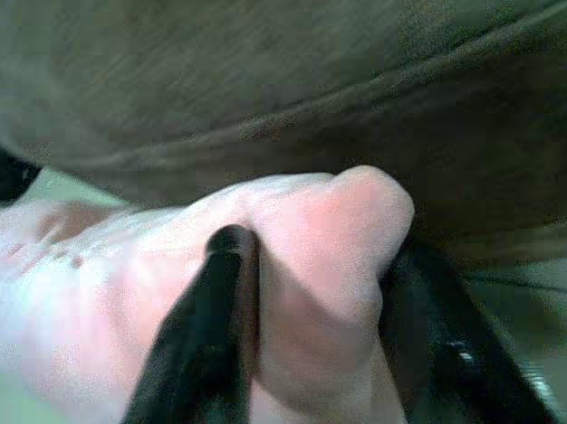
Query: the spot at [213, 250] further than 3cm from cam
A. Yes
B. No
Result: A.
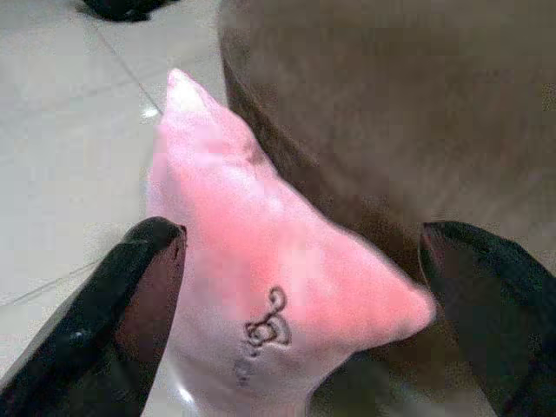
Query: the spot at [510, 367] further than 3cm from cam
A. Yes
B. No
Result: A.
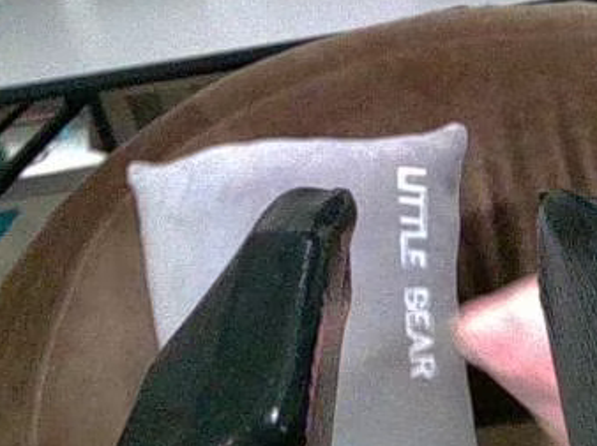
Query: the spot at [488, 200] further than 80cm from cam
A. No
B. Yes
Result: A.
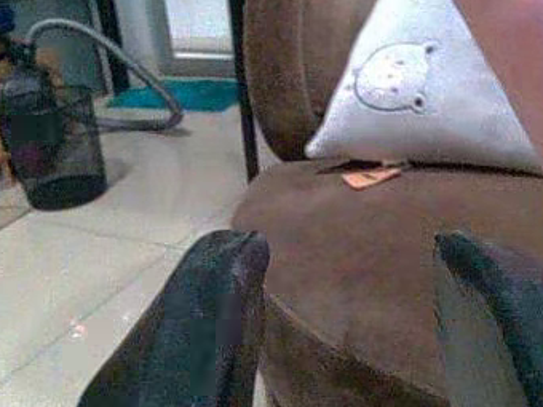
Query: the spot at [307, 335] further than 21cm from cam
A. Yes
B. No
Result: A.
